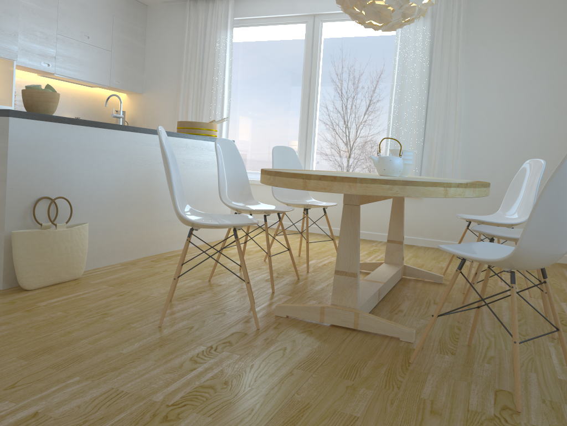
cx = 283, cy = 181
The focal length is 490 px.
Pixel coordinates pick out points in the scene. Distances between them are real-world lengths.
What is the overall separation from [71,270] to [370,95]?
3.63m

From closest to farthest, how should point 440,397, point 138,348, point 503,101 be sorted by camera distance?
point 440,397, point 138,348, point 503,101

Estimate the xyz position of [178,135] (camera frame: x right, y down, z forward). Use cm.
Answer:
(-84, -37, 391)

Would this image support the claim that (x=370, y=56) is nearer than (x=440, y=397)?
No

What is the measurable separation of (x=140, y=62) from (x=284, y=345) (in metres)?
5.21

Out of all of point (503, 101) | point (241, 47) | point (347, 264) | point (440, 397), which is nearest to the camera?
point (440, 397)

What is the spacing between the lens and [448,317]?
2616 mm

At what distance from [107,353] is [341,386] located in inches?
34.8

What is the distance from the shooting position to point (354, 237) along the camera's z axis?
7.62 feet

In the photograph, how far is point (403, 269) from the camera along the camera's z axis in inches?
137

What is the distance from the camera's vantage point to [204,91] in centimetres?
598

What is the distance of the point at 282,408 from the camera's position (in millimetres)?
1528

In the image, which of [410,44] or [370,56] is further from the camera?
[370,56]

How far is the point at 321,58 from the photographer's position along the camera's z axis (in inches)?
219

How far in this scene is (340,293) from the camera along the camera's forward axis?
2352 millimetres

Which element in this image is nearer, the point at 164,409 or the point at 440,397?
the point at 164,409

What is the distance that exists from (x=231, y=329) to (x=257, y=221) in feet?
1.68

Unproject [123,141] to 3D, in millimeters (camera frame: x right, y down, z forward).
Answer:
(-1091, -279, 3347)

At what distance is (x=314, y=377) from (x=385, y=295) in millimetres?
1305

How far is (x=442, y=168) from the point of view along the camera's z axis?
193 inches

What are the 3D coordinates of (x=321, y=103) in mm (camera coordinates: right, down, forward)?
(438, -892, 5576)

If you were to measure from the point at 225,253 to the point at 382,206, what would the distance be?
6.56 ft

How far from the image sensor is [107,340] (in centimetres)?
198
